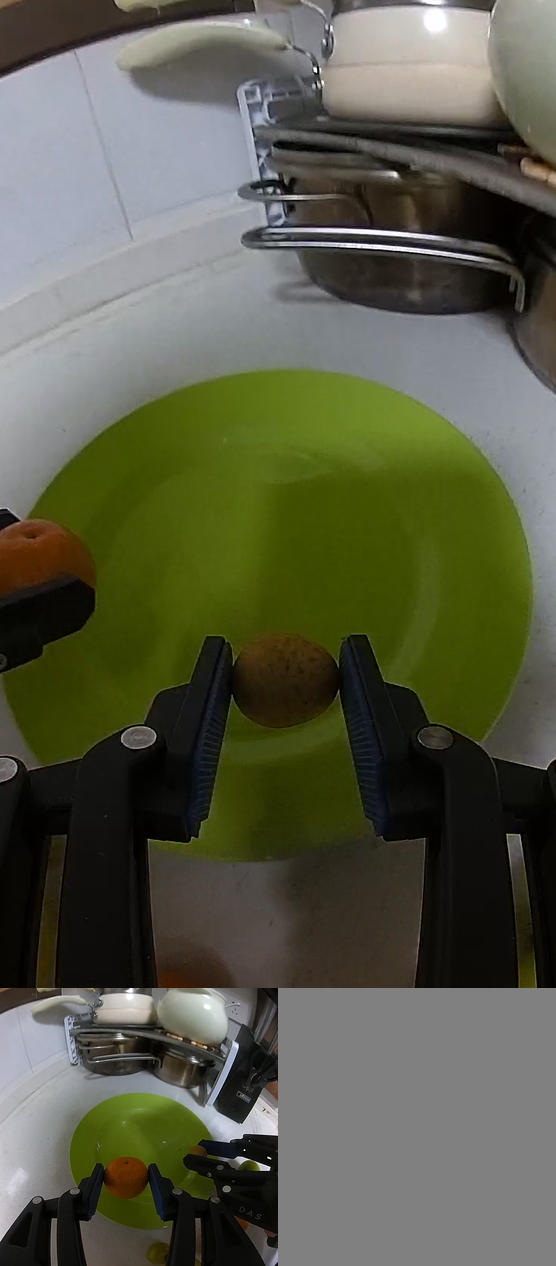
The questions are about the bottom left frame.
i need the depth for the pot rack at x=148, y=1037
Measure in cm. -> 21.2 cm.
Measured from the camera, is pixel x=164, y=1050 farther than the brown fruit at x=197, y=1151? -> Yep.
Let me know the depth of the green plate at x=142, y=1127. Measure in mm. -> 215 mm.
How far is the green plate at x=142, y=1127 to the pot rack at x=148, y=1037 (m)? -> 0.175 m.
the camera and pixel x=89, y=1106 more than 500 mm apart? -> Nope.
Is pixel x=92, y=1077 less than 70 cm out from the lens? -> Yep.
